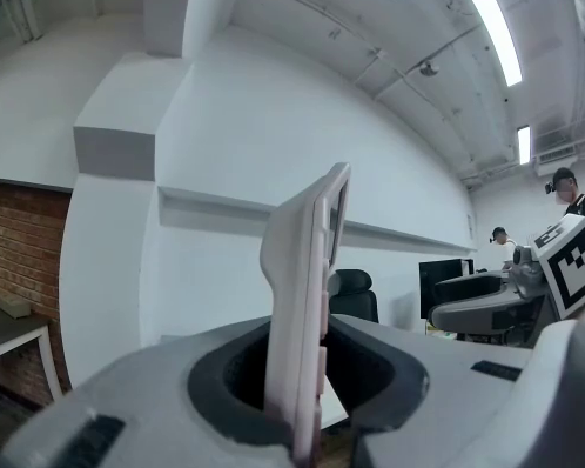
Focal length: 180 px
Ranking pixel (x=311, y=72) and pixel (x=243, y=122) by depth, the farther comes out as pixel (x=311, y=72).
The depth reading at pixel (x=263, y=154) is 3.1 ft.
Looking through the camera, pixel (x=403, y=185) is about 5.2 ft away.
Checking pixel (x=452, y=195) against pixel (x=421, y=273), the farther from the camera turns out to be pixel (x=452, y=195).
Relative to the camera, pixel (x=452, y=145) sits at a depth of 7.3 ft.
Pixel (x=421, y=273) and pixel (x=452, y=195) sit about 8.0 ft from each other.
